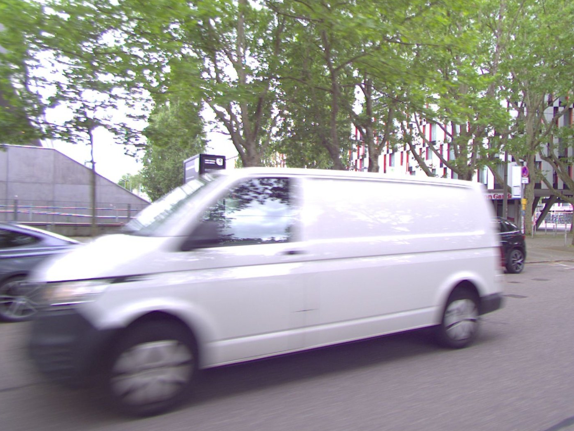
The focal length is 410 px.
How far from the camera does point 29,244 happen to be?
635 cm

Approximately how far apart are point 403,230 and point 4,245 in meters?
5.75

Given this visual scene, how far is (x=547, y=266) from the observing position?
12186 millimetres

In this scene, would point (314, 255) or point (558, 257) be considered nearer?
point (314, 255)

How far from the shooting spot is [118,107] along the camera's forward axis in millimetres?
16167

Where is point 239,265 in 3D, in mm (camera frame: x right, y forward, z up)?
(-385, 3393, -396)

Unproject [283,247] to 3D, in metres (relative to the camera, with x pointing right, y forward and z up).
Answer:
(-0.02, 3.60, -0.28)

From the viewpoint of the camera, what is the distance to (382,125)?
2187 cm

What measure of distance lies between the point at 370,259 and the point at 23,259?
17.3 ft

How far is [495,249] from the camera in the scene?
16.2ft

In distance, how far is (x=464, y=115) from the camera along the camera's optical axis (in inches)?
502

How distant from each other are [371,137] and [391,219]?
19677mm

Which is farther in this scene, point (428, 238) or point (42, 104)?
point (42, 104)

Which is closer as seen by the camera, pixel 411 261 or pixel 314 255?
pixel 314 255

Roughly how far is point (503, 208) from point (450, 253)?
1.27 meters

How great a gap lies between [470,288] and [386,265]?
4.60 feet

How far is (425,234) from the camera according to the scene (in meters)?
4.41

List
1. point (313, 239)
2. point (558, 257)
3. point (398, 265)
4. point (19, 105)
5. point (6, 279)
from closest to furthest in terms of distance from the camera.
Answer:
point (313, 239) < point (398, 265) < point (6, 279) < point (19, 105) < point (558, 257)

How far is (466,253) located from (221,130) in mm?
18329

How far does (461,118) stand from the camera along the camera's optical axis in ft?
41.1

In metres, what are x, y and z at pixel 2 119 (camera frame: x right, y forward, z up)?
(-9.79, 14.45, 3.19)

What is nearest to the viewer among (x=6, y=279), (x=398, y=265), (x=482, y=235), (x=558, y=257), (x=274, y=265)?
(x=274, y=265)

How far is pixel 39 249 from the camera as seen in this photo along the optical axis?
250 inches
